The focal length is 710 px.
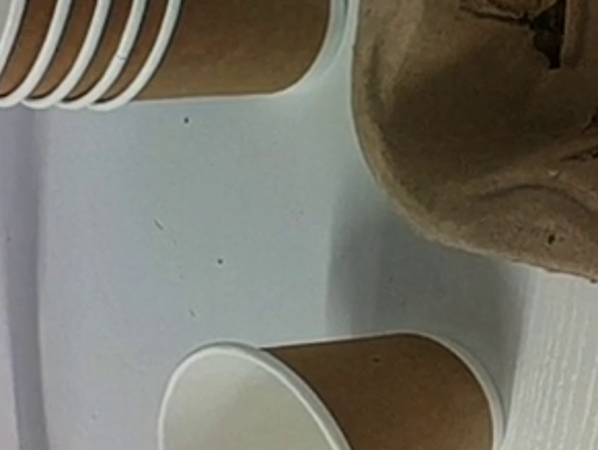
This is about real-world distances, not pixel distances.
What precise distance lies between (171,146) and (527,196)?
269mm

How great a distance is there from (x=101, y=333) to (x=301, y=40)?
0.853 ft

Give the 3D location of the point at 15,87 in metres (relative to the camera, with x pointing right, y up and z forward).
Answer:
(-0.085, 0.039, 0.198)

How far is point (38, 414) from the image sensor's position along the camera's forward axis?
0.533 meters

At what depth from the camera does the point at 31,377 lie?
0.535 metres

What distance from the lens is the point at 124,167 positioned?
0.406 metres

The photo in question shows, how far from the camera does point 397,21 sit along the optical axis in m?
0.150

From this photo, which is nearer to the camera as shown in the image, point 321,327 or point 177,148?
point 321,327

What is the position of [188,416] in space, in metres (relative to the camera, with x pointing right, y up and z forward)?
(-0.036, -0.061, 0.218)

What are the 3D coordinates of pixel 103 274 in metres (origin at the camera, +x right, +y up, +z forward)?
(-0.122, -0.032, 0.432)

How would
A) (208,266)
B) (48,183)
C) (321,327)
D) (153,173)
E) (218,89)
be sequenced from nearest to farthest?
(218,89), (321,327), (208,266), (153,173), (48,183)

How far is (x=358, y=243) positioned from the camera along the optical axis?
0.914 feet

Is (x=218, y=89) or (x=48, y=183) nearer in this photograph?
(x=218, y=89)

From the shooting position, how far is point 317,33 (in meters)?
0.266

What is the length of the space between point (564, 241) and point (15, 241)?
50.2 centimetres

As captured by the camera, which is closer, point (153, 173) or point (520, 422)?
point (520, 422)

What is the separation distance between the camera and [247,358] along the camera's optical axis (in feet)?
0.632

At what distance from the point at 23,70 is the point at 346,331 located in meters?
0.162

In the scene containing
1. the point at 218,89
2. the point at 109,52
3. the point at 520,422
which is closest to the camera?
the point at 109,52

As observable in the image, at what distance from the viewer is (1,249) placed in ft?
1.849

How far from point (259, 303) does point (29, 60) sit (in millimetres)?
168

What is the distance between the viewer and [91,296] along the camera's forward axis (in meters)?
0.446

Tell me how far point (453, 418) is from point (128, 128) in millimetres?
263
